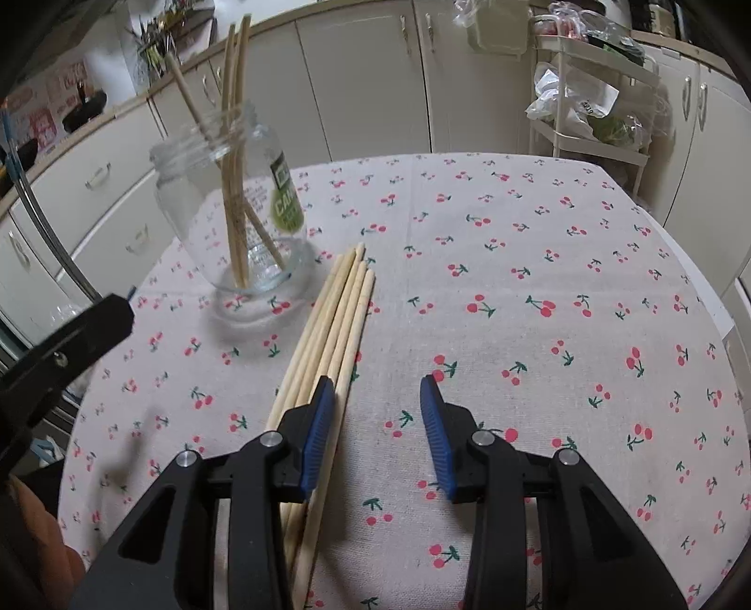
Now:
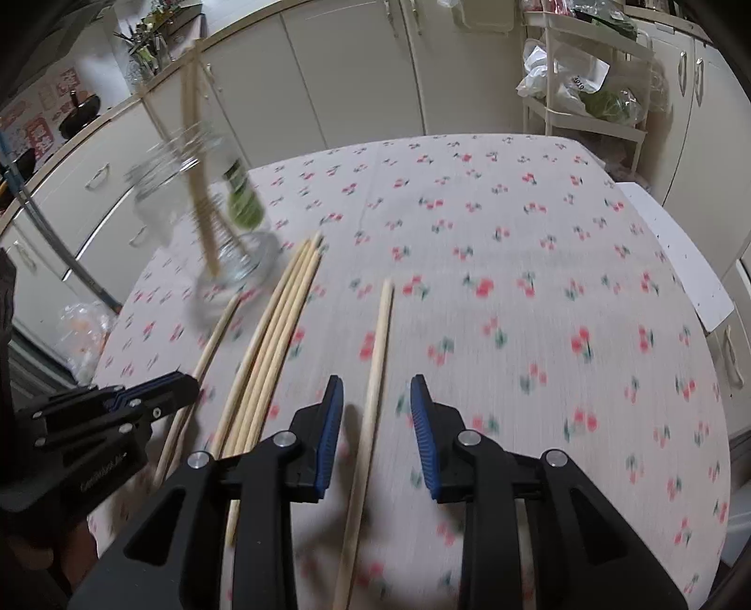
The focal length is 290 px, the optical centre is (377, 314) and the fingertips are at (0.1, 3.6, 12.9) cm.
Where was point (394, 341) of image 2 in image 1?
[463, 361]
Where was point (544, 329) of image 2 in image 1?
[601, 348]
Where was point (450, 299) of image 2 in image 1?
[515, 319]
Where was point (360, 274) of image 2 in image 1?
[417, 290]
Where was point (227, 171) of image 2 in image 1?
[272, 164]
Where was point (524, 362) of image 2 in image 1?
[587, 379]
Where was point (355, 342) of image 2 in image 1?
[422, 363]
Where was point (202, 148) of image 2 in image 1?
[242, 135]
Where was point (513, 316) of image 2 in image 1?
[574, 336]
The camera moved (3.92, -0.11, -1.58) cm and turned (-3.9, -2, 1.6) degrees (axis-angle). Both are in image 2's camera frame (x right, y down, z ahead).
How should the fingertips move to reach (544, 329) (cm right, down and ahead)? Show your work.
Same point in image 1: (601, 348)
Lens distortion: too large to triangulate
Estimated depth: about 13.3 cm
Right of the camera: about 8.7 cm
Down from the camera: about 0.8 cm
From the fingertips = (right, down, depth) - fingertips = (8.7, 0.8, 13.3) - (0.1, 3.6, 12.9) = (8.6, -2.8, 0.4) cm
Between the fingers? no
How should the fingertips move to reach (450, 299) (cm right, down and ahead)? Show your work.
Same point in image 1: (515, 319)
Lens distortion: too large to triangulate
Estimated depth: about 15.7 cm
Right of the camera = (x - centre x) * depth / focal length = (450 - 377) * 15.7 / 290 = 4.0 cm
Down from the camera = (y - centre y) * depth / focal length = (299 - 314) * 15.7 / 290 = -0.8 cm
From the fingertips = (right, down, depth) - fingertips = (4.0, -0.8, 15.7) - (0.1, 3.6, 12.9) = (3.9, -4.4, 2.8) cm
Between the fingers? no
